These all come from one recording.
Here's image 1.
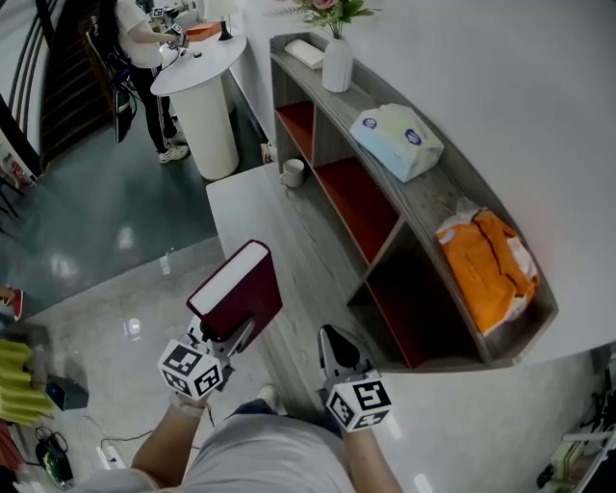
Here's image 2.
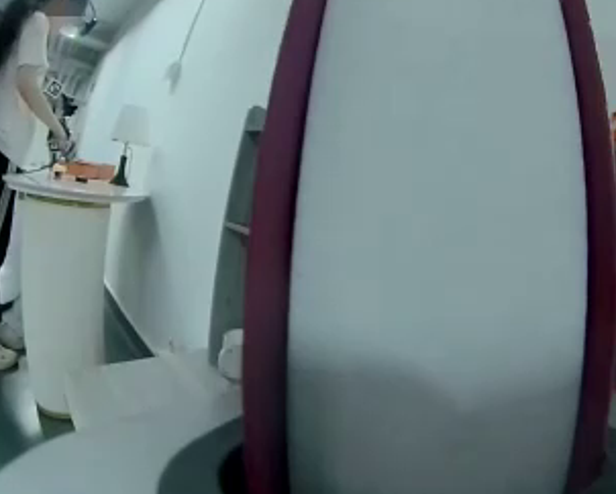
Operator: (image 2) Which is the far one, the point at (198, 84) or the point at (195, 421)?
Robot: The more distant is the point at (198, 84).
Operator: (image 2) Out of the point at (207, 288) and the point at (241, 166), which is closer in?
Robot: Going with the point at (241, 166).
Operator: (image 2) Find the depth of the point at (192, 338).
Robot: I'd estimate 1084 mm.
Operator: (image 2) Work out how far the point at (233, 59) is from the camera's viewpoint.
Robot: The point at (233, 59) sits about 1036 mm away.
